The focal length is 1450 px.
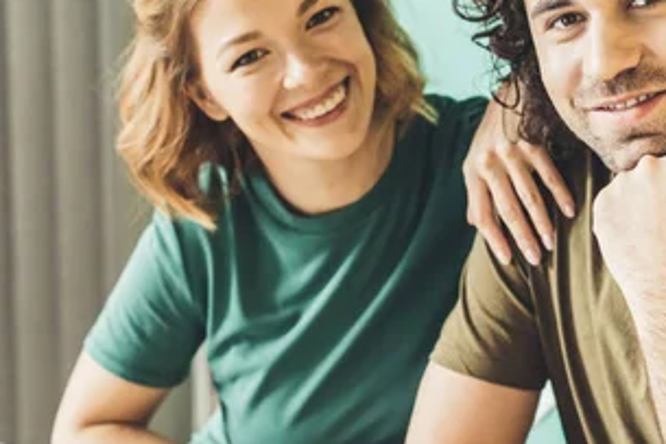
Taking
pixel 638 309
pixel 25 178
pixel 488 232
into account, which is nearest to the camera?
pixel 638 309

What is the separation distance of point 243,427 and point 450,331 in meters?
0.45

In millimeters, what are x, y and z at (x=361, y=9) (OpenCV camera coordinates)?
(39, -291, 2004)

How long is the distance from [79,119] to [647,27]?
1.61m

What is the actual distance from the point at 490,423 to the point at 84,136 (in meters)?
1.47

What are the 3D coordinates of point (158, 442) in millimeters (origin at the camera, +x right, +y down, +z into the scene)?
(-210, 266, 1770)

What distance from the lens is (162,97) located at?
1966 millimetres

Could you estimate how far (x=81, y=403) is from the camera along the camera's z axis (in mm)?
1890

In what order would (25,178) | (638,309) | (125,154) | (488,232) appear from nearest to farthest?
(638,309) → (488,232) → (125,154) → (25,178)

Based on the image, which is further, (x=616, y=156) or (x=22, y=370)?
(x=22, y=370)

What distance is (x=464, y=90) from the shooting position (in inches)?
111

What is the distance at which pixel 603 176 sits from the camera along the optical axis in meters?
1.58

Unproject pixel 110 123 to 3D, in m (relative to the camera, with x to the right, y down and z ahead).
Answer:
(-0.43, -0.19, 2.86)

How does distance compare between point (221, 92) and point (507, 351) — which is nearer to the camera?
point (507, 351)

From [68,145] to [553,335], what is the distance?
1467mm

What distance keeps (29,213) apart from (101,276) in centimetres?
22

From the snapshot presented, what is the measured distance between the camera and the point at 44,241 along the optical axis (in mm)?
2785

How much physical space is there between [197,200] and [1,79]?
0.88m

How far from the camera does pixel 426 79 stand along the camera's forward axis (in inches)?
79.2

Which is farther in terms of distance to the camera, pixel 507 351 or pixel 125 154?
pixel 125 154

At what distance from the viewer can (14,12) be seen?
2697 millimetres

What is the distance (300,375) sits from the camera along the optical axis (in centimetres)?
189

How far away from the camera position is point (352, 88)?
73.4 inches
